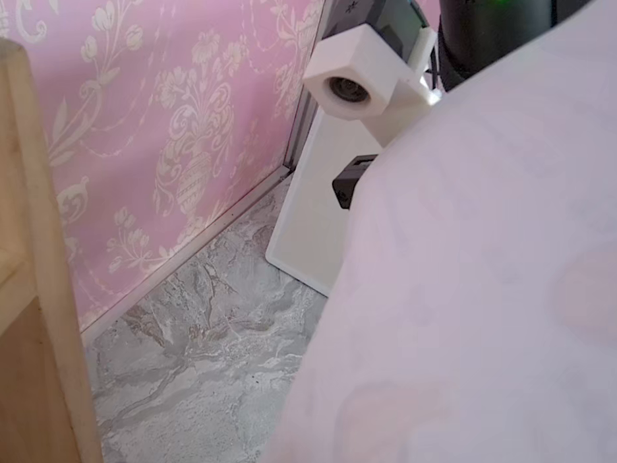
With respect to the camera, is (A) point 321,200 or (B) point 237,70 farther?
(A) point 321,200

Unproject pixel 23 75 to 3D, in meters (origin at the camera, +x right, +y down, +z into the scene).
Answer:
(-0.063, -0.032, 0.089)

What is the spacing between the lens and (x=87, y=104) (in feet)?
1.315

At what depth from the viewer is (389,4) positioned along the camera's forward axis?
0.192 meters

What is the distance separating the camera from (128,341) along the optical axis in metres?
0.566

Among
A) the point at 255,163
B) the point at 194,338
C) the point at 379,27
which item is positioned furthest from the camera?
the point at 255,163

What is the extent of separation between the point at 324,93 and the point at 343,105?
0.44 inches

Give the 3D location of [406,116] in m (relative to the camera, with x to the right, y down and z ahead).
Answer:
(0.044, -0.051, 0.217)

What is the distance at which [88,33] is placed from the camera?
14.42 inches

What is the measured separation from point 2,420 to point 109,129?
318 millimetres

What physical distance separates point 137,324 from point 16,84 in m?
0.550

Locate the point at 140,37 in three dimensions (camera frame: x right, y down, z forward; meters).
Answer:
(-0.171, -0.182, 0.424)

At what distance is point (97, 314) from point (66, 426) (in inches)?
17.73

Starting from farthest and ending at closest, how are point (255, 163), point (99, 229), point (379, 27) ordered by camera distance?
point (255, 163), point (99, 229), point (379, 27)

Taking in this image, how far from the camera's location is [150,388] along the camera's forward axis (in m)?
0.532

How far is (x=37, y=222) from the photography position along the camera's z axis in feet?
0.354

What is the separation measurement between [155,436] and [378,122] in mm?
439

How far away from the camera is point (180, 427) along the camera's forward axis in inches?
20.14

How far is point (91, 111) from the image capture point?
1.350 feet

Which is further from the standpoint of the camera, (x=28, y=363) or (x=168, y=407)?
(x=168, y=407)

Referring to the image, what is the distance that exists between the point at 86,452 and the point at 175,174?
1.460ft

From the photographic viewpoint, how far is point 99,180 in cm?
46.3

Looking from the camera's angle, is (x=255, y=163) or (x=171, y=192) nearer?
(x=171, y=192)
